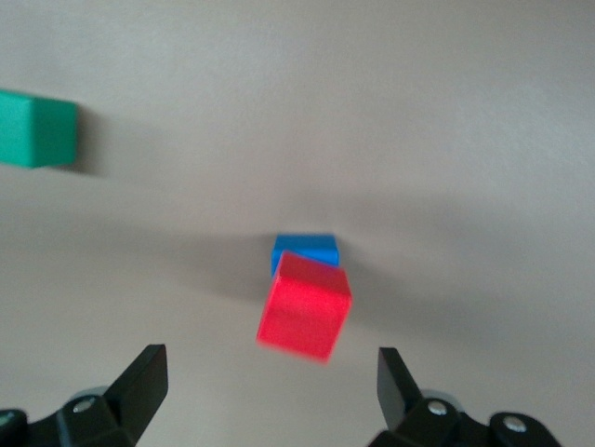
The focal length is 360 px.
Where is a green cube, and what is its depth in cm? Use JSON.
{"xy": [34, 128], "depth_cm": 24.9}
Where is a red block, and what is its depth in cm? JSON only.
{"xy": [306, 305], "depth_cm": 22.2}
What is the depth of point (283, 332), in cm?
22.8
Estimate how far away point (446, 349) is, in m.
0.334
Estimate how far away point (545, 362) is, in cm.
33.5
